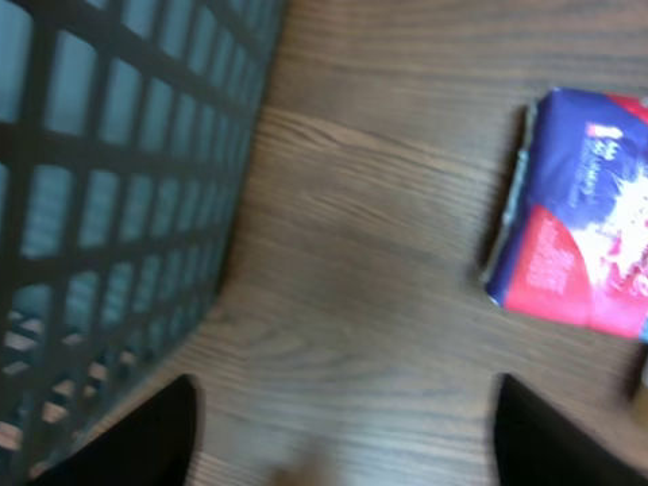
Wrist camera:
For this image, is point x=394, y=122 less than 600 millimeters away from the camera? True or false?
True
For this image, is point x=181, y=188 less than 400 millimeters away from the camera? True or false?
True
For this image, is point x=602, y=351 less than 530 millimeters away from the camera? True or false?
True
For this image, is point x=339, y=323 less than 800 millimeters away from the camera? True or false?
True
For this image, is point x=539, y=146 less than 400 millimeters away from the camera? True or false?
True
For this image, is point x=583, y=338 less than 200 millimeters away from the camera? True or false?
False
